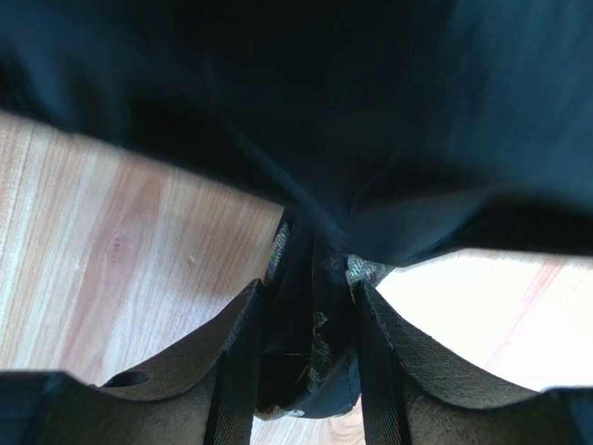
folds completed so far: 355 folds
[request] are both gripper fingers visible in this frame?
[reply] Yes, both fingers are visible, coming in from the bottom left and bottom right.
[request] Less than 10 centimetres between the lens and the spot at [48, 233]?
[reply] no
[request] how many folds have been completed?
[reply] 355 folds have been completed so far.
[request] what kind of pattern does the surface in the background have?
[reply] wood grain with knots
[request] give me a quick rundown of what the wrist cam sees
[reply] Two black gripper fingers reach in from the bottom, on either side of a dark piece of cloth-like material with lighter patterned bits. A blurry, plain black mass covers the top of the view. Behind it all is a light wood-grain surface, washed out by bright light on the right.
